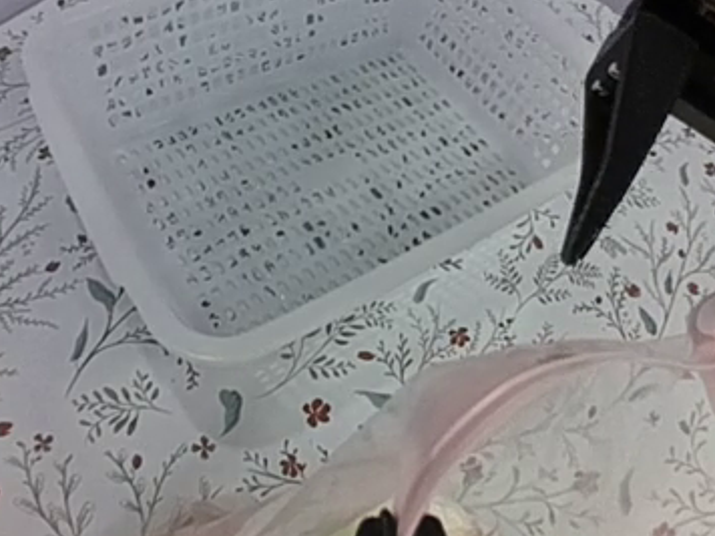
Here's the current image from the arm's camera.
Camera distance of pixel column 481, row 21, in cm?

Around 50.2 centimeters.

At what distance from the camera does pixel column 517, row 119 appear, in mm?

509 millimeters or so.

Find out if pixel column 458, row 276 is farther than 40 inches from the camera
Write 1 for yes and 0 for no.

0

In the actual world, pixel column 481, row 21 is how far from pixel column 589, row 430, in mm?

roughly 315 millimeters

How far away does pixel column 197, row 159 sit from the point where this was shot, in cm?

Roughly 47.1 centimeters.

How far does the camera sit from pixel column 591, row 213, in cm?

Depth: 20.0 centimeters.

